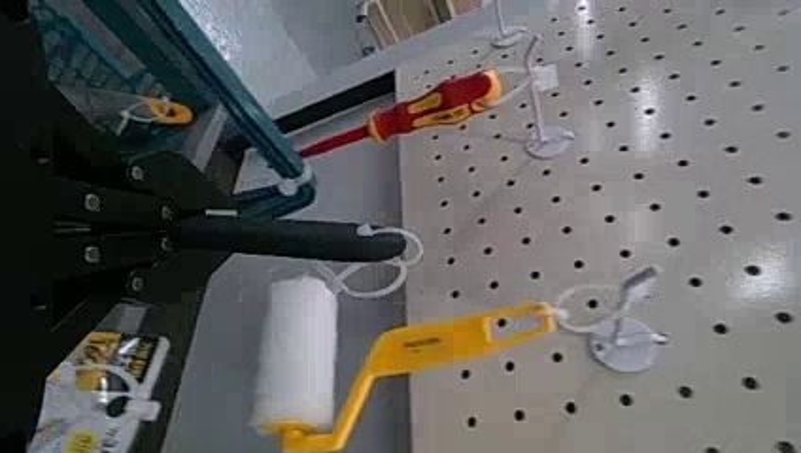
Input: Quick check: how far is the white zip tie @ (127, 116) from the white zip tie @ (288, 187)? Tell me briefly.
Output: Estimated: 7.4 inches.
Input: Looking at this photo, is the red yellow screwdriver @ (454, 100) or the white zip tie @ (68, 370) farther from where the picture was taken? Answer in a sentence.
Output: I'd go with the red yellow screwdriver.
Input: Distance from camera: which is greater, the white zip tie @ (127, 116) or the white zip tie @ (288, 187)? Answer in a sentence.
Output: The white zip tie @ (127, 116) is the farther one.
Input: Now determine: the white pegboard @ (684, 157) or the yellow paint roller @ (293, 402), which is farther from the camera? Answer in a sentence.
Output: The farther one is the white pegboard.
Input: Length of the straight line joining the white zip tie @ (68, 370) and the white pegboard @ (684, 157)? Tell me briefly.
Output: Approximately 15.2 inches.
